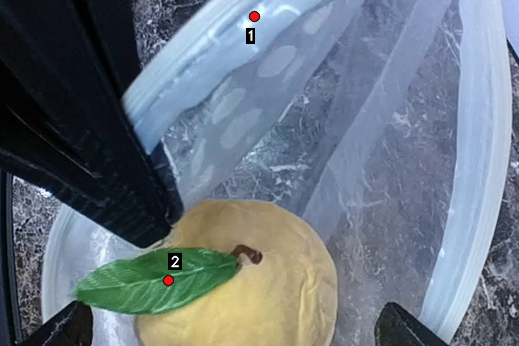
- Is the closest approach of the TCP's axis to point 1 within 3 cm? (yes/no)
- no
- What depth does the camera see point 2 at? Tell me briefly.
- Point 2 appears at a camera distance of 9.0 cm.
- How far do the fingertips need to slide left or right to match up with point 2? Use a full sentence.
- The sideways correction needed to align the end effector with point 2 is 1.8 cm left.
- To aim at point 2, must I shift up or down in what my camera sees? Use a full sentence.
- In this camera frame, the fingers aim at point 2 once they move up.
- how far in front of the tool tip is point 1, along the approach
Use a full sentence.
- Ignoring sideways offset, point 1 is ahead of the fingertips along the gripper's axis by 0.8 cm.
